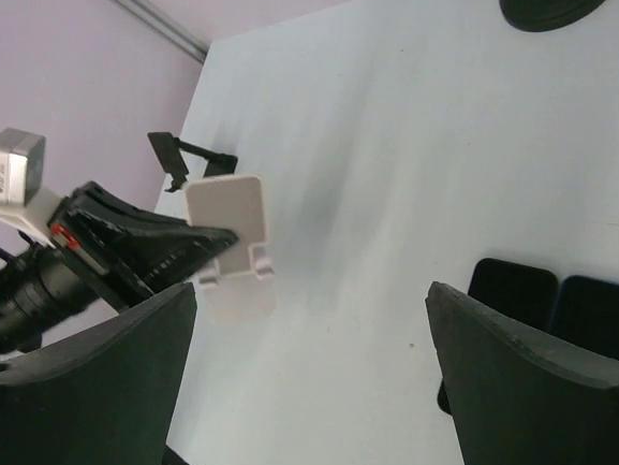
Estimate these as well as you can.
The distance between the lens and point (x=556, y=255) is 358 mm.
Taking depth into account, point (x=397, y=51) and point (x=556, y=255) are 326 mm apart.
From where the picture was taken, point (x=595, y=128) is about 367 mm away.
The range from the camera to point (x=16, y=279) is 311 mm.
In camera coordinates, point (x=397, y=51) has a depth of 540 mm.
From the camera's viewpoint, the farther of point (x=398, y=314) and point (x=146, y=447) is point (x=398, y=314).
